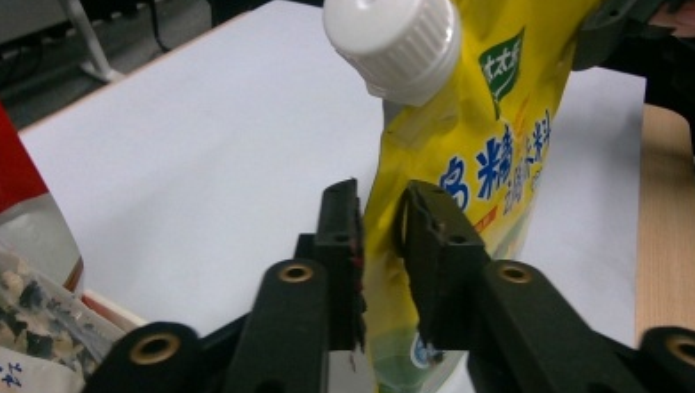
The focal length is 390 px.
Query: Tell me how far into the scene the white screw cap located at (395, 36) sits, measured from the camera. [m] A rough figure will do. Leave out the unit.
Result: 0.08
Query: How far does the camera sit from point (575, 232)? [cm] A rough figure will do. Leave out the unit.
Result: 28
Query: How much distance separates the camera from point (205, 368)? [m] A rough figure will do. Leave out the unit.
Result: 0.06
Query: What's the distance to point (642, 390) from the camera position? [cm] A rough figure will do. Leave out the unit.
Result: 5
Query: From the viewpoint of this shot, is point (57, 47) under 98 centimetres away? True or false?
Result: False
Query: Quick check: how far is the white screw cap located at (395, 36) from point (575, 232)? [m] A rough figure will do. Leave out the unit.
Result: 0.26
